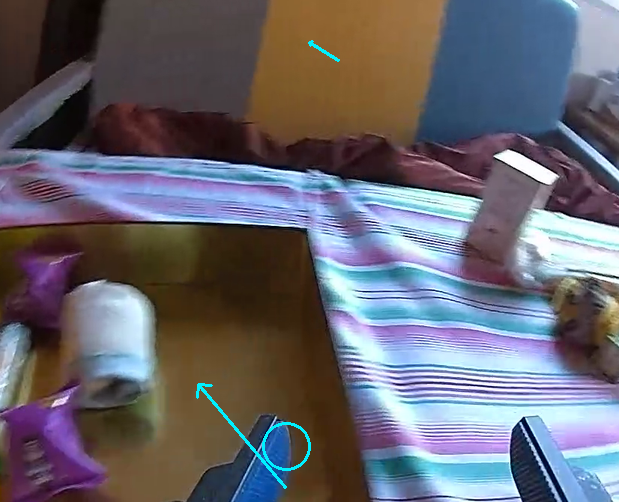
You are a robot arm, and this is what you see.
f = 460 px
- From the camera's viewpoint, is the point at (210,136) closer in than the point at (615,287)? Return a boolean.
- False
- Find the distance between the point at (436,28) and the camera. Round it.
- Close to 90 centimeters.
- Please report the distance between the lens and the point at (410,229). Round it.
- It's about 44 centimeters away.
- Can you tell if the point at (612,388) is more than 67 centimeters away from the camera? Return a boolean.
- False
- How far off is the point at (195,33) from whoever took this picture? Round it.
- I'd estimate 88 centimeters.
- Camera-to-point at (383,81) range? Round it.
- Its depth is about 95 centimeters.
